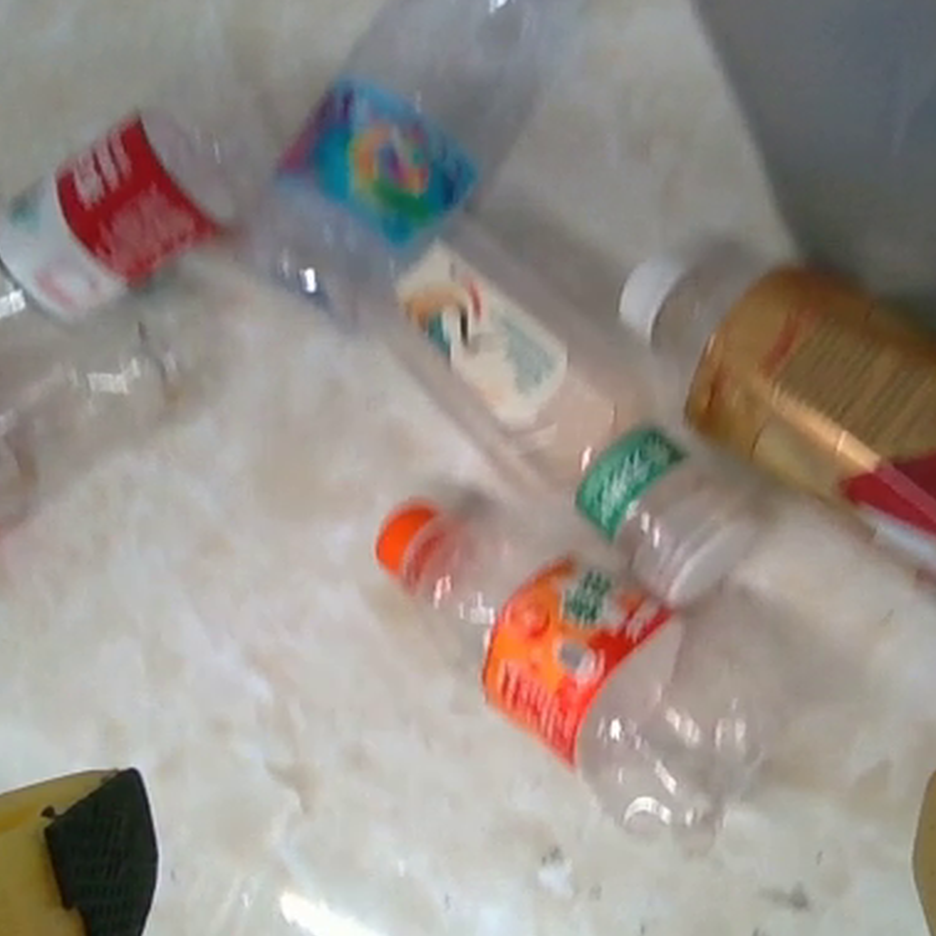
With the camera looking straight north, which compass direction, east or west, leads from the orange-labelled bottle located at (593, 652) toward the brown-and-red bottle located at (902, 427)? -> east
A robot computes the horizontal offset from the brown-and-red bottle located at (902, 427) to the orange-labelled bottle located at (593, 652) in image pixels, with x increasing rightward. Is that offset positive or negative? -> negative
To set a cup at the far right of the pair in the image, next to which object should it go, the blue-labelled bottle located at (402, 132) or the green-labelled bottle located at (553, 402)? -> the green-labelled bottle
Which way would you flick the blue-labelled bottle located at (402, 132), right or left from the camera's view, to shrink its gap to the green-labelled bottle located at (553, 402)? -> right
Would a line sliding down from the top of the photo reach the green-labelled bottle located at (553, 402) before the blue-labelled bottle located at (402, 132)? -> no
